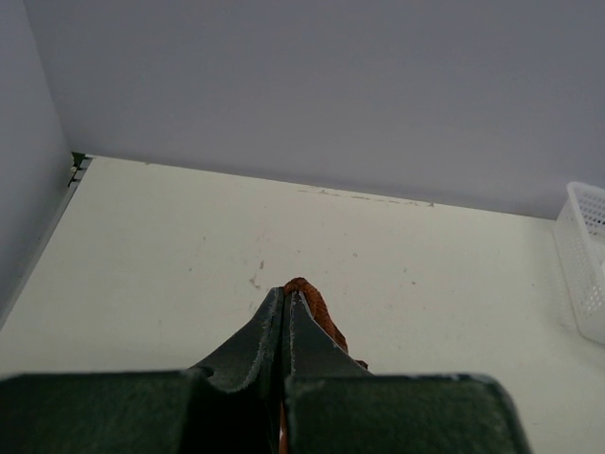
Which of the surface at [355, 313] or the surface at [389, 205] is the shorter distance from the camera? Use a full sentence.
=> Out of the surface at [355, 313] and the surface at [389, 205], closest to the camera is the surface at [355, 313].
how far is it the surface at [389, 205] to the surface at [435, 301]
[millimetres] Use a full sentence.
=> The distance of the surface at [389, 205] from the surface at [435, 301] is about 217 mm.
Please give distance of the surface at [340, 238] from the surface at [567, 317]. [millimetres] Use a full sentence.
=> The 3D distance between the surface at [340, 238] and the surface at [567, 317] comes to 424 mm.
